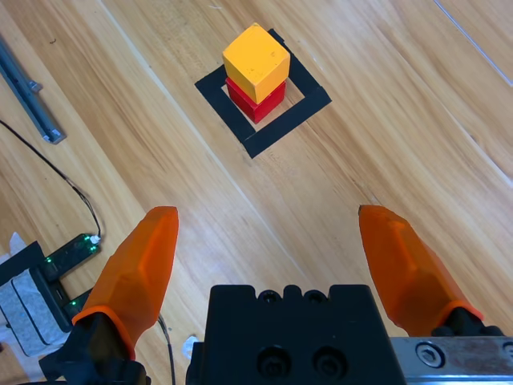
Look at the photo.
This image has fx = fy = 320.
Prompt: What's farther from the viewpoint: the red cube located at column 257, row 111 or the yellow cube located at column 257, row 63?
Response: The red cube.

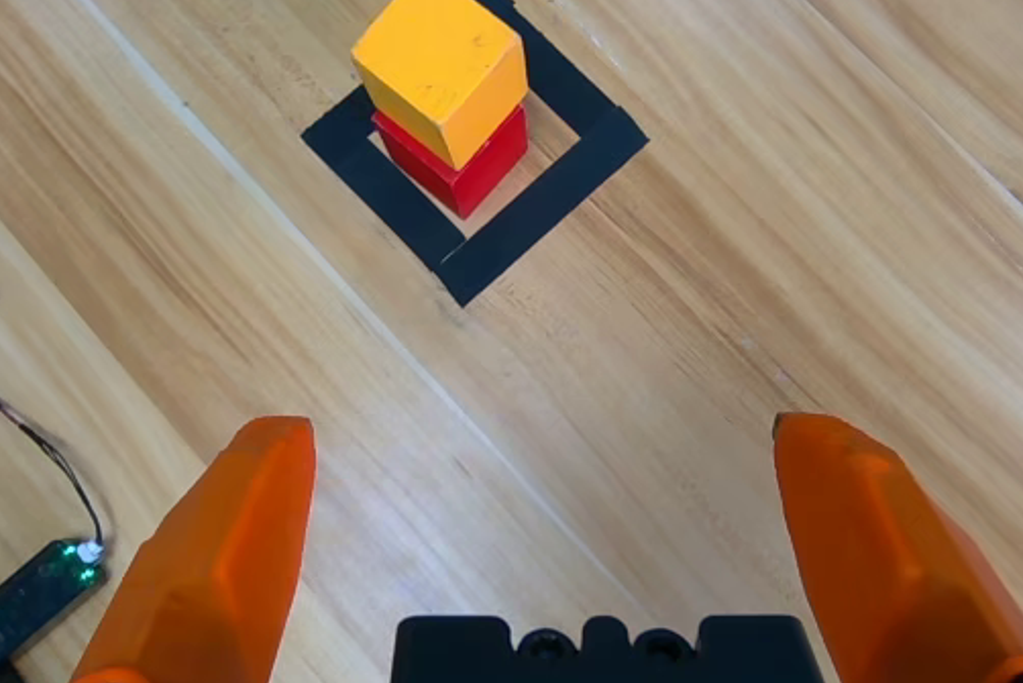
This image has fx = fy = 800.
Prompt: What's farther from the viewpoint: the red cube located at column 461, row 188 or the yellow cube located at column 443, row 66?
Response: The red cube.

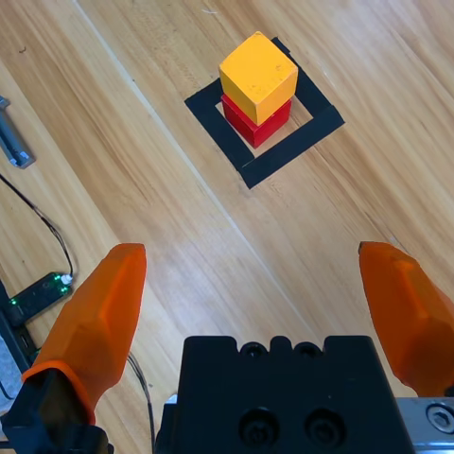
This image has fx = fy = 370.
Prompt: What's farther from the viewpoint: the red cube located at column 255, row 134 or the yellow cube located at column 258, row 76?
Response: The red cube.

